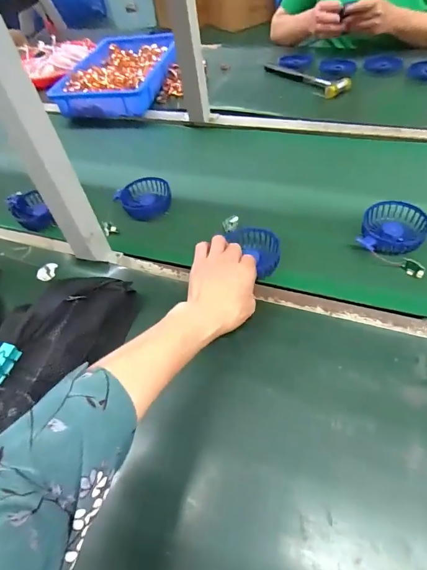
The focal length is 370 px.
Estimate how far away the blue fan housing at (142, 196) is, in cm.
64.3
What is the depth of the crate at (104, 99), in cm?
96.8
